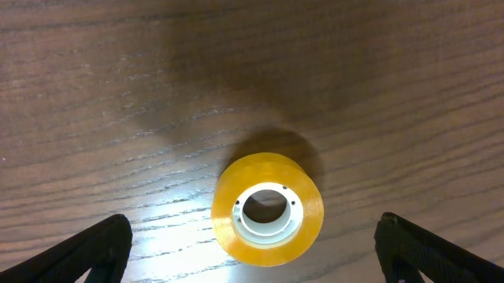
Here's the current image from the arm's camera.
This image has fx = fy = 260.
To grasp the yellow tape roll located at 264,244, what opening width is needed? Roughly 5.5 centimeters.
Estimate how far from the lens the yellow tape roll located at 264,244 is. Looks like 13.0 centimeters.
